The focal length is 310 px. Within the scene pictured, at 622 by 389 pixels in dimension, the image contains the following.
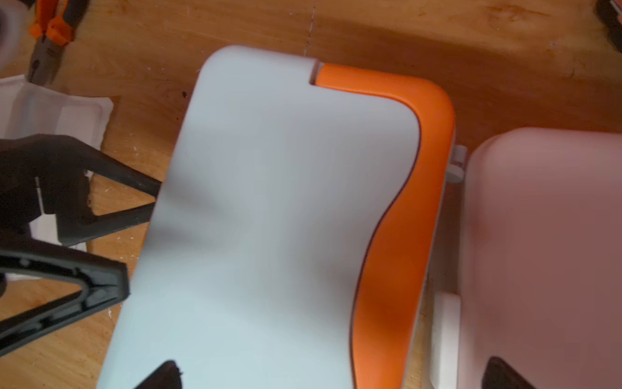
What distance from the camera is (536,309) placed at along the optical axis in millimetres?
130

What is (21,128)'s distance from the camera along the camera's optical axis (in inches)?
15.40

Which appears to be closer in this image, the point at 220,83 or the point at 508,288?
the point at 508,288

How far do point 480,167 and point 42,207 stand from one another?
24.6 cm

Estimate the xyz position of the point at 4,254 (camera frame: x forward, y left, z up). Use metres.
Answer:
(0.131, 0.119, -0.022)

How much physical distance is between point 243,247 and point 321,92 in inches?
3.50

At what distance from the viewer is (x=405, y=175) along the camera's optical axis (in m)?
0.15

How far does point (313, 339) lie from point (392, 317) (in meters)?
0.04

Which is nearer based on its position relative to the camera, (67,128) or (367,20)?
(367,20)

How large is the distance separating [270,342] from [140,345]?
70 millimetres

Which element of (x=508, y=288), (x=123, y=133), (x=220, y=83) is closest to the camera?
(x=508, y=288)

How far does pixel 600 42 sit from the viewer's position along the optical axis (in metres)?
0.29

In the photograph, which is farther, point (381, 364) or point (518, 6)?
point (518, 6)

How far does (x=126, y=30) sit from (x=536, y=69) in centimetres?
48.2

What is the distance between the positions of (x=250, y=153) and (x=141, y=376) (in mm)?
120

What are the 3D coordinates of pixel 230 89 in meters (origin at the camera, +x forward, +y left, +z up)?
(0.185, 0.045, 0.057)

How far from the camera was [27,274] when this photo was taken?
0.432 feet

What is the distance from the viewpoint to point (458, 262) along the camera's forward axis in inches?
6.14

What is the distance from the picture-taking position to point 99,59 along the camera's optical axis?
419 mm

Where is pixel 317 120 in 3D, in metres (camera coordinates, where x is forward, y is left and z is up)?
(0.170, -0.004, 0.037)

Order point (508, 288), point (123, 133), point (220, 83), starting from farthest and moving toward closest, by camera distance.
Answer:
point (123, 133), point (220, 83), point (508, 288)

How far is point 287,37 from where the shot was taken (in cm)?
36.7

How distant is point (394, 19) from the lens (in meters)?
0.34
